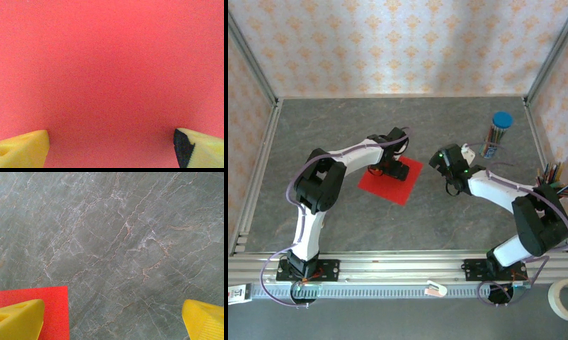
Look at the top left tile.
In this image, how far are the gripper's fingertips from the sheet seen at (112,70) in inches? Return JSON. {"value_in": 2}
